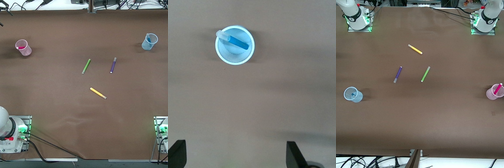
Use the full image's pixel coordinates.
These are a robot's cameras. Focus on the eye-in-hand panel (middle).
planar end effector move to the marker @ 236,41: Left by 0.7 in, up by 5.2 in
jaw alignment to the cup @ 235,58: Left by 0.9 in, up by 3.6 in
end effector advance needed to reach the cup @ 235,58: 11.7 in
